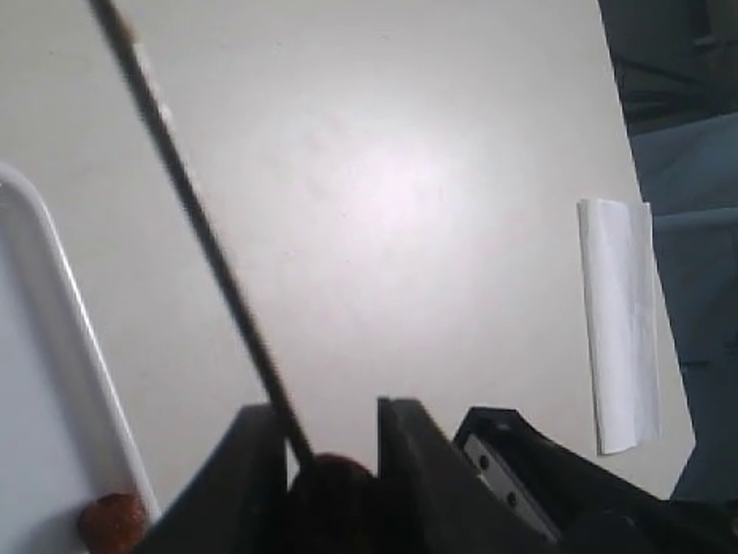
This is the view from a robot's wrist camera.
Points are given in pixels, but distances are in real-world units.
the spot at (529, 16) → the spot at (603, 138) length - 0.2 metres
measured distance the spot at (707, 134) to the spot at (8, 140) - 2.3 metres
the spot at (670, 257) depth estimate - 2.1 metres
